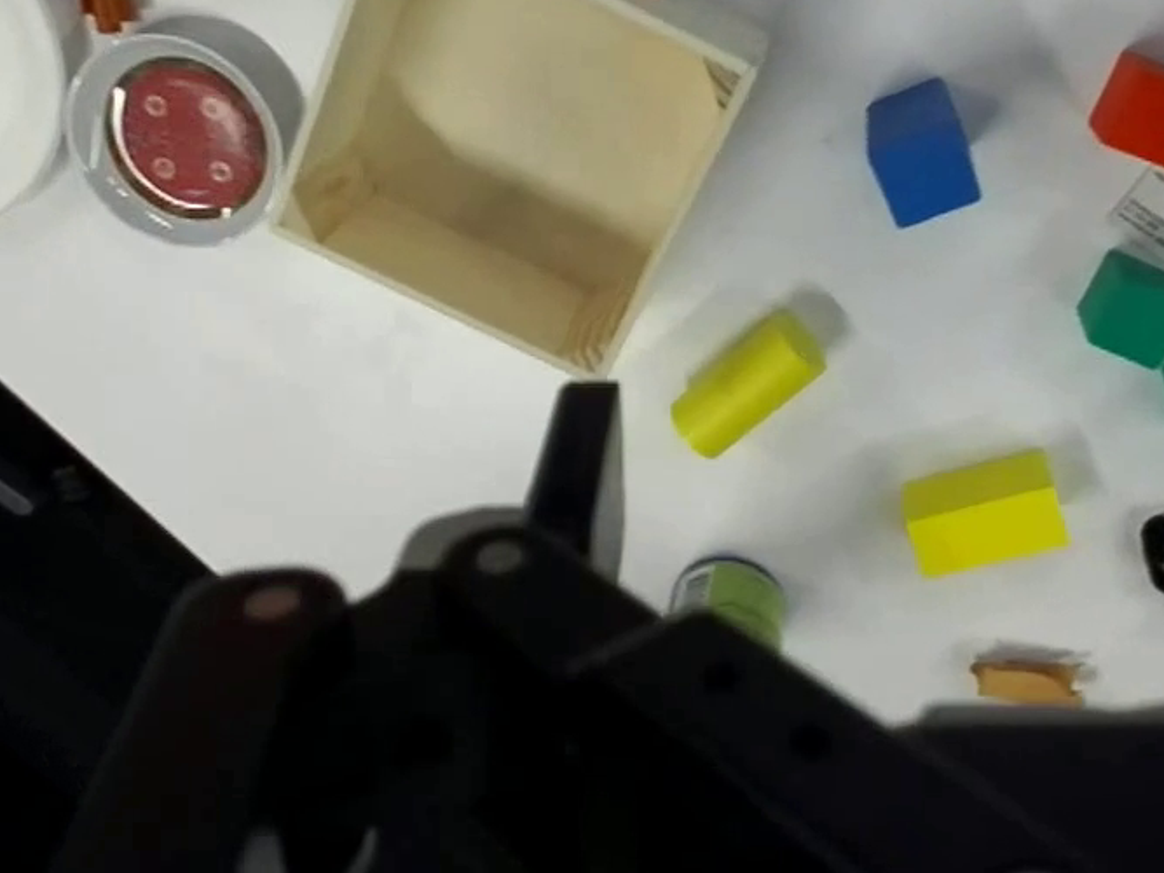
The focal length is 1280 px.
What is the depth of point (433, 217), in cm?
51.1
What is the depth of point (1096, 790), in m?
0.09
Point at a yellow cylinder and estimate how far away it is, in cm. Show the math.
Pixel: (749, 384)
Opposite edges: (680, 435), (809, 331)
Size in the image = √((809 - 680)² + (435 - 331)²) = 166 px
True size ≈ 6.6 cm
Depth = focal length × true size / size in the image = 1280 × 6.6 / 166 = 50.9 cm
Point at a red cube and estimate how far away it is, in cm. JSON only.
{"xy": [1156, 107], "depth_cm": 43.4}
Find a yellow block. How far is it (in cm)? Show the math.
Pixel: (986, 514)
Opposite edges: (906, 533), (1058, 495)
Size in the image = √((1058 - 906)² + (533 - 495)²) = 157 px
True size ≈ 6.1 cm
Depth = focal length × true size / size in the image = 1280 × 6.1 / 157 = 49.7 cm
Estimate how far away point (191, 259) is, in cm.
53.8
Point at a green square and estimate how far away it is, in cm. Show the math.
Pixel: (1133, 308)
Opposite edges: (1113, 353), (1156, 268)
Size in the image = √((1156 - 1113)² + (353 - 268)²) = 95 px
True size ≈ 3.5 cm
Depth = focal length × true size / size in the image = 1280 × 3.5 / 95 = 47.2 cm
